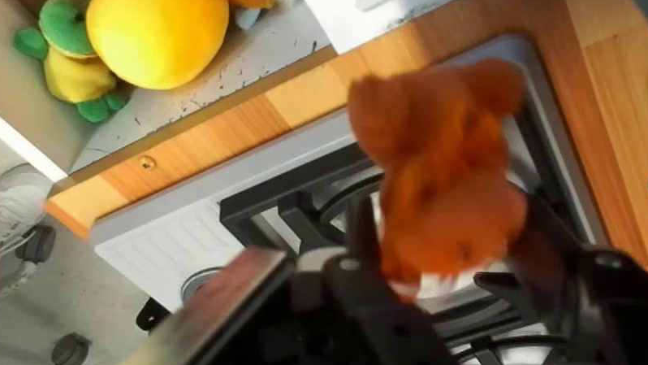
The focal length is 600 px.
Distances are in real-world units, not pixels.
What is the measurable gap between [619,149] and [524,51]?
72mm

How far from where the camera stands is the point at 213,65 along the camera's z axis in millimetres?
278

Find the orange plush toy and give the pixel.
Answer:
(447, 165)

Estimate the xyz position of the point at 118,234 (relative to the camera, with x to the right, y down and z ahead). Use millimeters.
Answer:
(-95, 24, 282)

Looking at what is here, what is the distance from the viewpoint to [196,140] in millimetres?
259

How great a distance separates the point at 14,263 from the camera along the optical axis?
3.931 ft

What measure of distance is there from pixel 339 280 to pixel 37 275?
127.6 centimetres

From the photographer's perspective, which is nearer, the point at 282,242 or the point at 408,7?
the point at 408,7

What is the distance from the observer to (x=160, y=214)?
10.78 inches

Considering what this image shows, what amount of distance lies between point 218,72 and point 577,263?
19.0 centimetres

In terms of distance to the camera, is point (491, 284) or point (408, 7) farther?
point (491, 284)

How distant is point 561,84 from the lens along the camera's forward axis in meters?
0.225

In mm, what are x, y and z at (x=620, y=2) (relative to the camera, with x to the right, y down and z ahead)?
(104, -63, 203)

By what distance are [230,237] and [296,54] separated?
9.4cm

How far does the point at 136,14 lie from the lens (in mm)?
249

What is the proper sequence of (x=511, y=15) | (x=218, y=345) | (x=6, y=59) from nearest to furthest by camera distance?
(x=218, y=345), (x=511, y=15), (x=6, y=59)

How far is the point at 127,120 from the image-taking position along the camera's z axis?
29.2 cm

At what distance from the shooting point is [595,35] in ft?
0.695
